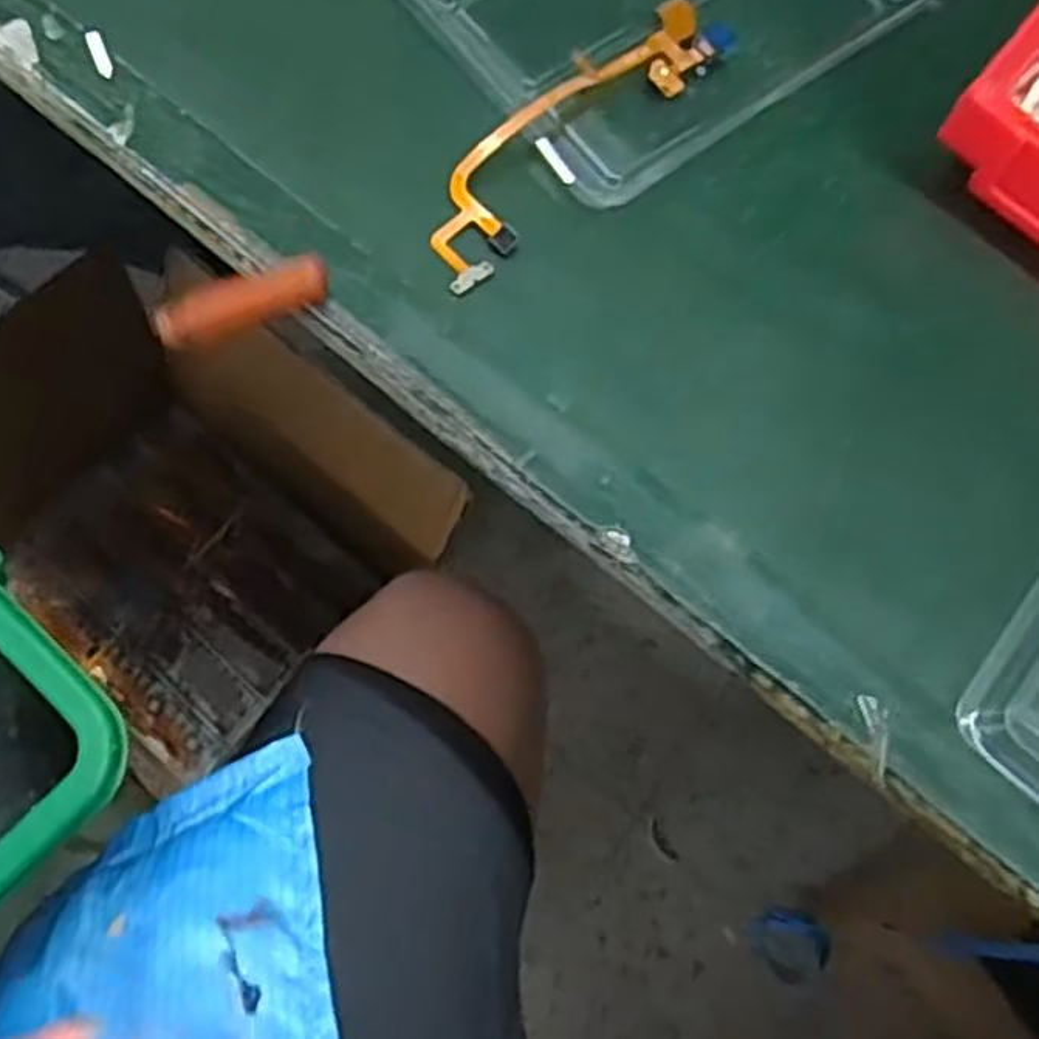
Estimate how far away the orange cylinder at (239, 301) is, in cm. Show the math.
Edge pixels: (155, 331), (325, 270)
Actual span ≈ 5.0 cm
Span in pixels = √((325 − 155)² + (331 − 270)²) = 181 px
Focal length ≈ 1040 px
Distance from the camera = focal length × actual span ÷ span in pixels = 1040 × 5.0 ÷ 181 = 28.7 cm
